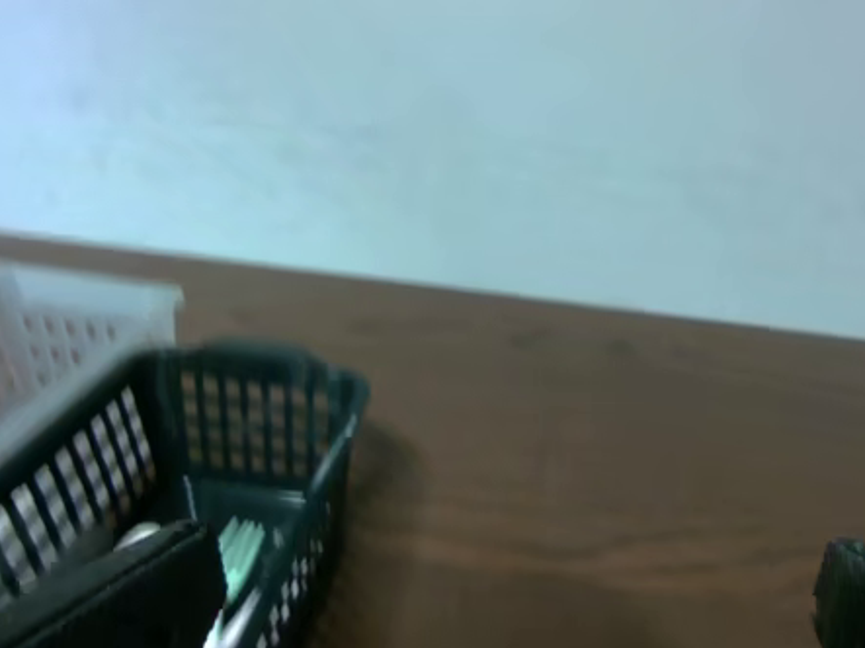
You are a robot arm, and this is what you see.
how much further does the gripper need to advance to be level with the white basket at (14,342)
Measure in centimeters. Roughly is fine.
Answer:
27 centimeters
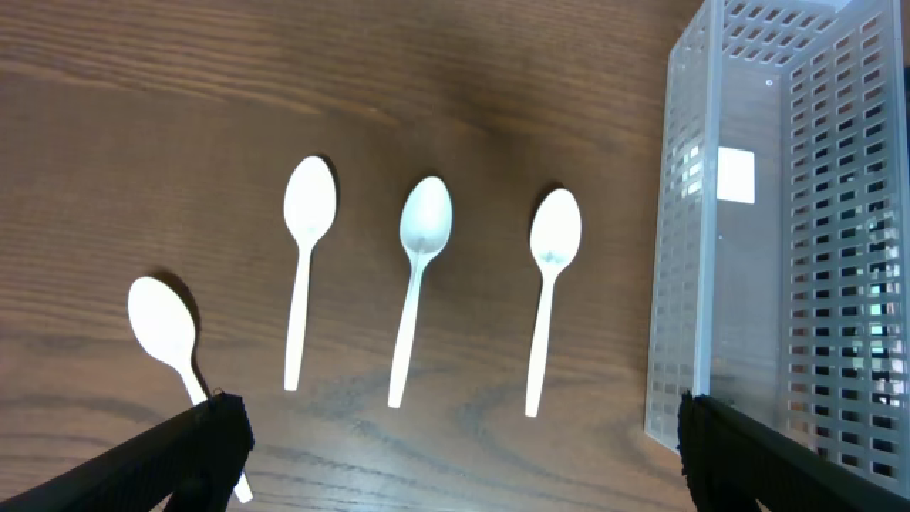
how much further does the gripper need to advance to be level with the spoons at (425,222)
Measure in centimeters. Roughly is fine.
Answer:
24 centimeters
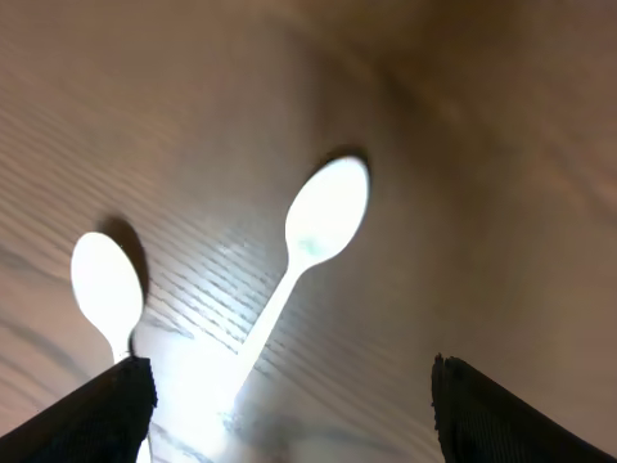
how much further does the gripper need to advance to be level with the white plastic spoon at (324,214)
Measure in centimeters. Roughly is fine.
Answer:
13 centimeters
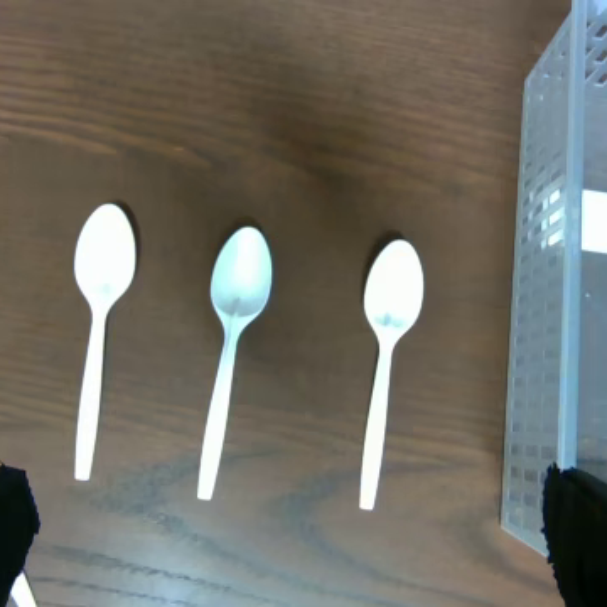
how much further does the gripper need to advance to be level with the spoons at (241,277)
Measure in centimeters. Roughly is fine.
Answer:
24 centimeters
